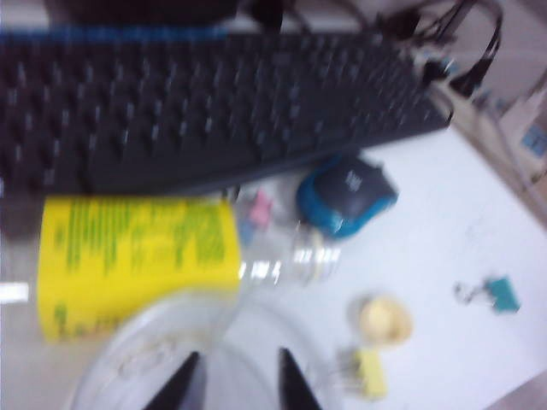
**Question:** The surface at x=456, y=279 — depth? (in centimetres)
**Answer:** 30.3

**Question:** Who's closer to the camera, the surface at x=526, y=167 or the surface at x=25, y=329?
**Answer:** surface at x=25, y=329

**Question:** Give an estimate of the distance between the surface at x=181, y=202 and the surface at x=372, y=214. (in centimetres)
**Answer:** 14.1

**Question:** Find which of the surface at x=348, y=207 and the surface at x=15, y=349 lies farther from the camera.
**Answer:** surface at x=348, y=207

